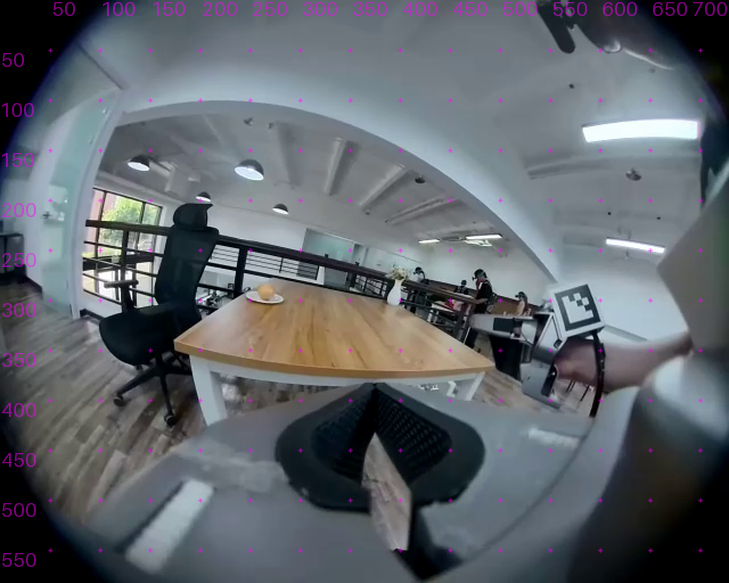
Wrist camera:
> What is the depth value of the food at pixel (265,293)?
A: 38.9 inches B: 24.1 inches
B: 24.1 inches
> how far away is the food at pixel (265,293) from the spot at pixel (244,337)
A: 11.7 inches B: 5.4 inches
A: 11.7 inches
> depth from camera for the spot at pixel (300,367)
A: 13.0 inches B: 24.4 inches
A: 13.0 inches
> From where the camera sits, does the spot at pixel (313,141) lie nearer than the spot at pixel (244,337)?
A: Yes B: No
B: No
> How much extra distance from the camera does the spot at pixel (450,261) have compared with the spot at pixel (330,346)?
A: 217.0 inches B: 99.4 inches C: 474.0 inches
A: 217.0 inches
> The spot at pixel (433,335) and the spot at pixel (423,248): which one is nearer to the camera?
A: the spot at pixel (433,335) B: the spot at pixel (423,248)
A: the spot at pixel (433,335)
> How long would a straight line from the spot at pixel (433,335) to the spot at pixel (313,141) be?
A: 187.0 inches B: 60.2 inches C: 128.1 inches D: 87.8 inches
A: 187.0 inches
